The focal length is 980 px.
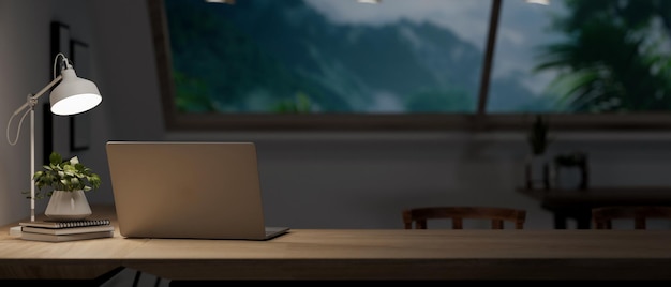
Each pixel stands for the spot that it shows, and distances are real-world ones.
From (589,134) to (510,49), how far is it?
2.49 ft

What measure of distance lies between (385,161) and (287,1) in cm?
119

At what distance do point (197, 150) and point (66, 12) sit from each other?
7.50 feet

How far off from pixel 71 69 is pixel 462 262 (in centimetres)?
149

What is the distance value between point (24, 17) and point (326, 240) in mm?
1871

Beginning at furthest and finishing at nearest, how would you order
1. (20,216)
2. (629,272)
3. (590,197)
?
(590,197), (20,216), (629,272)

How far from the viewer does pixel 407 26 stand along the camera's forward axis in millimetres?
6184

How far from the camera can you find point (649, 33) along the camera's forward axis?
6137 mm

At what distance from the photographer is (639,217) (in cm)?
383

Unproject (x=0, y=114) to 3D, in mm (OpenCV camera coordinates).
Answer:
(-1305, -115, 3809)

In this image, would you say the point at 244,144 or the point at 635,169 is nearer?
the point at 244,144

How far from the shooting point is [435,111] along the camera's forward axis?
6.30m

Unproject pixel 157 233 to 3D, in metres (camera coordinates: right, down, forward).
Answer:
(-0.58, 0.29, 3.16)

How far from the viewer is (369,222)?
6309 millimetres

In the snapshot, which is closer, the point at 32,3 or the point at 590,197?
the point at 32,3

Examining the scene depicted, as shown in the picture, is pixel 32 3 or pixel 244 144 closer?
pixel 244 144

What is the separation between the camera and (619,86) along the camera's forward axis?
6.26 meters

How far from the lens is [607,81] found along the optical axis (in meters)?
6.25

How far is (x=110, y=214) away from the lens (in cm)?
402

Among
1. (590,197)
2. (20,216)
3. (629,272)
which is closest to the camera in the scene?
(629,272)

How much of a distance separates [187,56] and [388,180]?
4.93ft

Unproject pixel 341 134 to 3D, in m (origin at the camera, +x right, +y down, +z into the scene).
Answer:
(0.04, -0.06, 6.27)

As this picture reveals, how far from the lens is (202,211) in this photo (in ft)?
10.1
